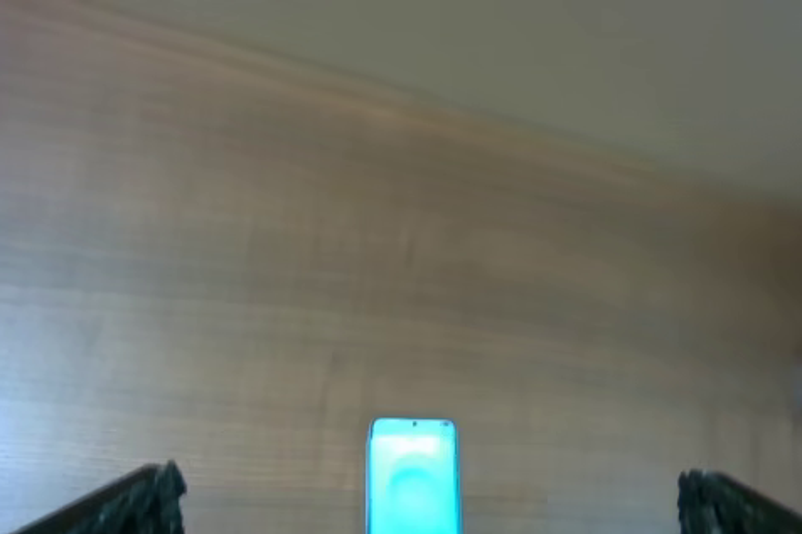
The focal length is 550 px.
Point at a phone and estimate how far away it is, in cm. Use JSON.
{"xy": [411, 470], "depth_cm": 40.9}
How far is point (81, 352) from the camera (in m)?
0.369
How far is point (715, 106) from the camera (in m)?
0.564
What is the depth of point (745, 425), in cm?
54.0
